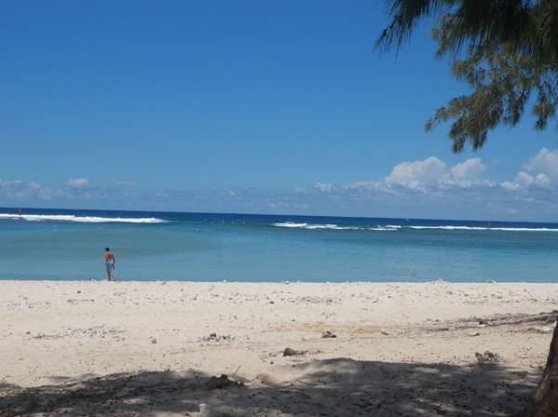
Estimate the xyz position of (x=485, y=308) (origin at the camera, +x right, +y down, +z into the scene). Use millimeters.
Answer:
(4514, 2186, 13254)

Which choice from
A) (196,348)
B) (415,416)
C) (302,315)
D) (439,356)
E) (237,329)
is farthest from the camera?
(302,315)

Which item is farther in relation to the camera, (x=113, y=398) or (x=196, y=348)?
(x=196, y=348)

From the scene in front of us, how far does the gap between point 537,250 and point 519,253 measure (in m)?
4.78

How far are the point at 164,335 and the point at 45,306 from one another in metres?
4.45

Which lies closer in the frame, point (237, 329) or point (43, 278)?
point (237, 329)

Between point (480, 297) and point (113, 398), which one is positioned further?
point (480, 297)

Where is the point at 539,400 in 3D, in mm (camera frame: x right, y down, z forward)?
(1591, 1173, 3698)

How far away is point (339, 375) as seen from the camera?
5.72 meters

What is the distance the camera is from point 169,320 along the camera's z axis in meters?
11.5

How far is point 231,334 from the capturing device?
981 centimetres

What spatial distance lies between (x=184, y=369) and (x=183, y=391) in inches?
44.8

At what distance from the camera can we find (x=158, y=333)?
397 inches

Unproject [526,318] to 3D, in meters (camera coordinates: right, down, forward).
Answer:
(4.23, 1.89, 10.36)

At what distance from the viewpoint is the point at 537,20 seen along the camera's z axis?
3713 mm

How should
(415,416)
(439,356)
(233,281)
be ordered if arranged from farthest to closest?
(233,281), (439,356), (415,416)

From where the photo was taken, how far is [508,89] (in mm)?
9019

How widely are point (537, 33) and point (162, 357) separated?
5.94 meters

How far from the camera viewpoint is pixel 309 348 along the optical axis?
7.73m

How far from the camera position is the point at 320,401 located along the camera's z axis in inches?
196

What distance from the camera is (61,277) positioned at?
70.7 ft

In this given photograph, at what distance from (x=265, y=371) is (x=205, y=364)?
3.38 feet

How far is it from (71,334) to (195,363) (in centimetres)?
370
